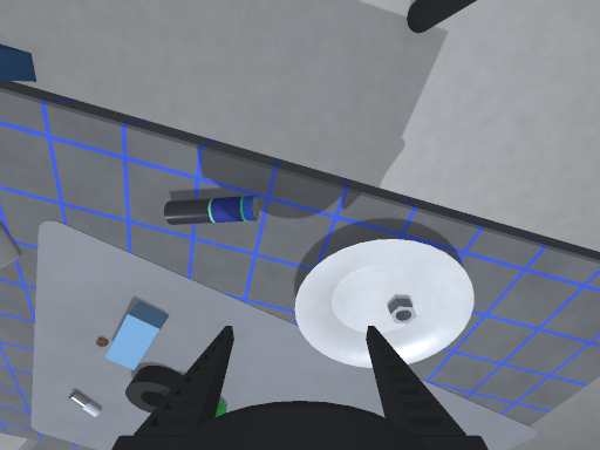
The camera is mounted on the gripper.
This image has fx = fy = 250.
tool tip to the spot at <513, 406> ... 32.5 cm
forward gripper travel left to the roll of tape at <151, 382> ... 8.3 cm
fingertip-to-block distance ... 20.3 cm
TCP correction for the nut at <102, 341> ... left by 21.2 cm / down by 12.5 cm
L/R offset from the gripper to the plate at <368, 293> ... right by 5.9 cm
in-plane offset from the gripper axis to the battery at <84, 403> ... left by 27.9 cm / down by 24.6 cm
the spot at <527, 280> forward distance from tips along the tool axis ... 7.6 cm
